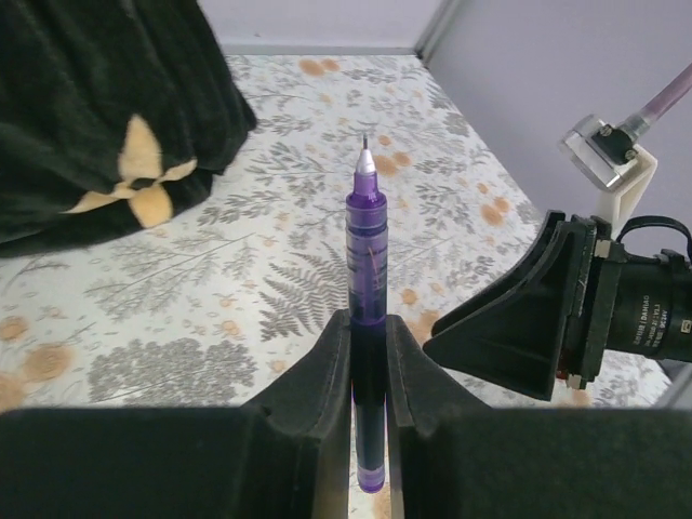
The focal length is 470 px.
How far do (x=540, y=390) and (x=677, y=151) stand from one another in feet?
1.885

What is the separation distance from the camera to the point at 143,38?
34.8 centimetres

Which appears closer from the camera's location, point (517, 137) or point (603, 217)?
point (603, 217)

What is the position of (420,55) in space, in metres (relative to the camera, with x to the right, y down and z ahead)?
(0.149, -0.406, 0.919)

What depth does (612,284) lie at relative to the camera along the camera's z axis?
0.233 m

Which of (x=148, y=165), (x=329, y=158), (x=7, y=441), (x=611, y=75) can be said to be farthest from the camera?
(x=611, y=75)

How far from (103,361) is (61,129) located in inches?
7.13

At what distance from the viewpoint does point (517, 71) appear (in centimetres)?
78.9

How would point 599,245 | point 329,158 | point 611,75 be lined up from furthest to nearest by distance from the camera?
point 611,75
point 329,158
point 599,245

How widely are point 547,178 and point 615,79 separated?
188mm

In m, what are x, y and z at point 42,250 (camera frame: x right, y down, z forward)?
(-0.258, -0.008, 0.413)

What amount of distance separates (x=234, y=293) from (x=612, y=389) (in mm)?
502

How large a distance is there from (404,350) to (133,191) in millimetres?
388

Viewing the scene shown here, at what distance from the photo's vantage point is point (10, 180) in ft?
1.082

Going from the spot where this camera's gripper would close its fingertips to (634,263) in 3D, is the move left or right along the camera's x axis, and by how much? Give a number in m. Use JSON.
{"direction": "right", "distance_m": 0.153}

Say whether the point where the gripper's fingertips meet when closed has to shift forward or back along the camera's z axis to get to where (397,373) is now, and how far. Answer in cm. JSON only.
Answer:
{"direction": "back", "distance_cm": 5.3}

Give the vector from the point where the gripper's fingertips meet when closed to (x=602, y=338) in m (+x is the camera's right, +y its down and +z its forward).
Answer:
(0.130, 0.023, 0.092)

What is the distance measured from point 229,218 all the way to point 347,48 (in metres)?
0.441

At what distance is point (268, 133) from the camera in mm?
606

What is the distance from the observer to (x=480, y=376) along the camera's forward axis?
0.275 metres

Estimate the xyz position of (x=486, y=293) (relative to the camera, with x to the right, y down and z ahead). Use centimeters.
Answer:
(9.7, 2.4, 31.6)

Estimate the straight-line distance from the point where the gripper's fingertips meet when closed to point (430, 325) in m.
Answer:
0.401

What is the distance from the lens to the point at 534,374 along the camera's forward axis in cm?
26.1

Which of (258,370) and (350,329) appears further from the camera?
(258,370)

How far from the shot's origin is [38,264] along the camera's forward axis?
0.412m

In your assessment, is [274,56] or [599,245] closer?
[599,245]

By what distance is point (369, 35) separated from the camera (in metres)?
0.827
